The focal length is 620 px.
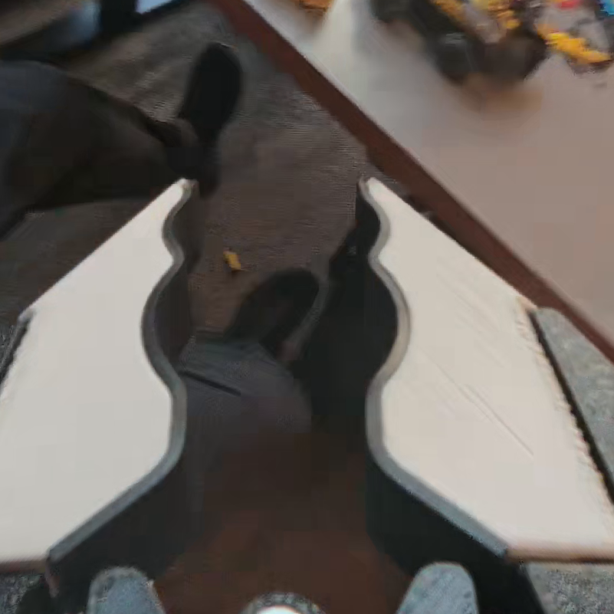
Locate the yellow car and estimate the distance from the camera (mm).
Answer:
(464, 0), 531 mm

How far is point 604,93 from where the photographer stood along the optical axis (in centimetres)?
63.0

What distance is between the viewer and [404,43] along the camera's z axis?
55.9cm

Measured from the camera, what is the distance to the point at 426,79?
0.550 m

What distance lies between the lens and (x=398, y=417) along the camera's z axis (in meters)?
0.080

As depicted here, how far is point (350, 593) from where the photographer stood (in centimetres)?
104.1

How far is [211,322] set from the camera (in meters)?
1.125

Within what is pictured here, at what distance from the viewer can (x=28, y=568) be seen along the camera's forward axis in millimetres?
63
